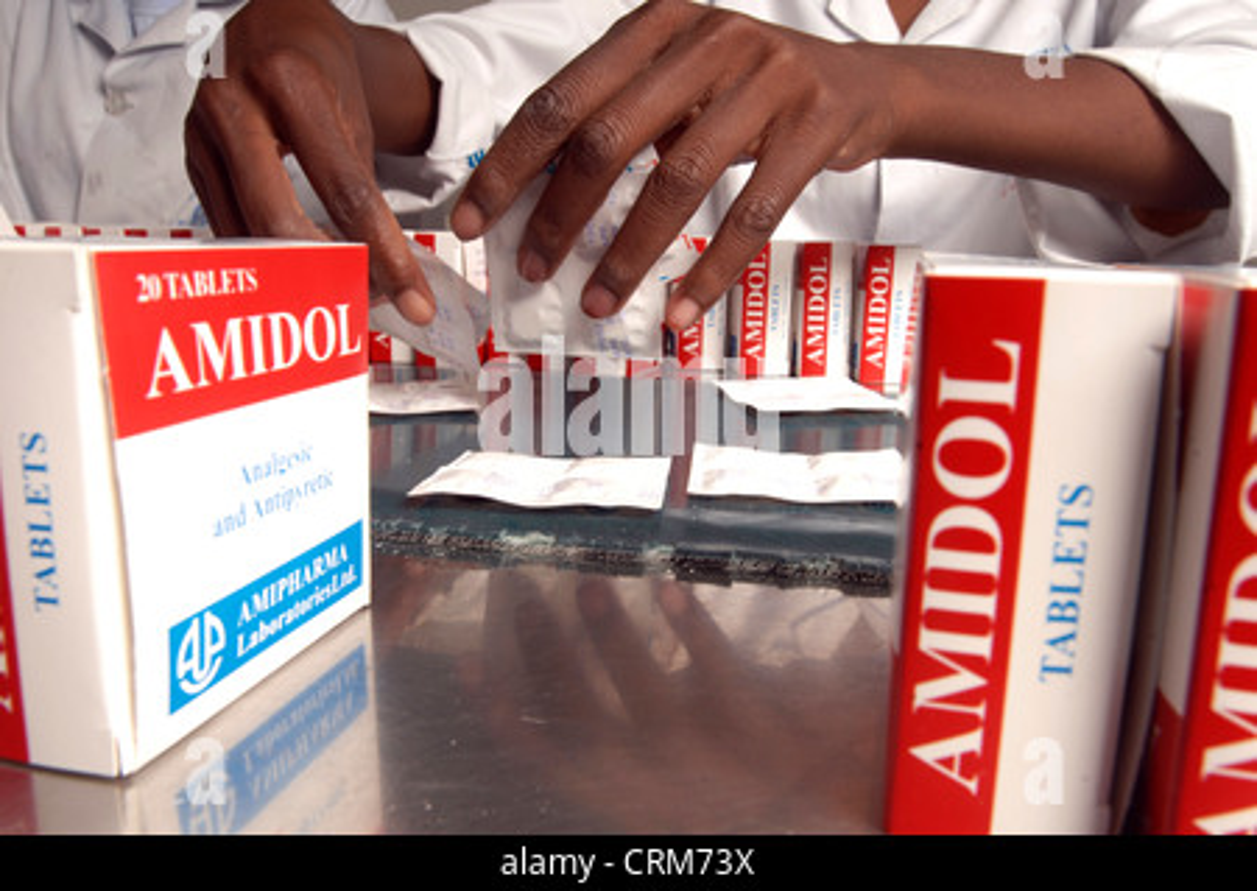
What is the real-world size of the white and red box near column 1026, row 543 at its longest? Report lengths in millimeters. A rough figure will do. Spell it out.
Answer:
One hundred two millimetres
Tell me the distance from the camera to the white and red box near column 1026, row 543. Report lengths in millimeters. A rough figure will do. Spell it out.
Answer:
One hundred ninety-six millimetres
What's the biggest dimension of the white packet near column 554, row 481? Report lengths in millimeters. A rough figure will do. Spell it out.
Answer:
Eighty-six millimetres
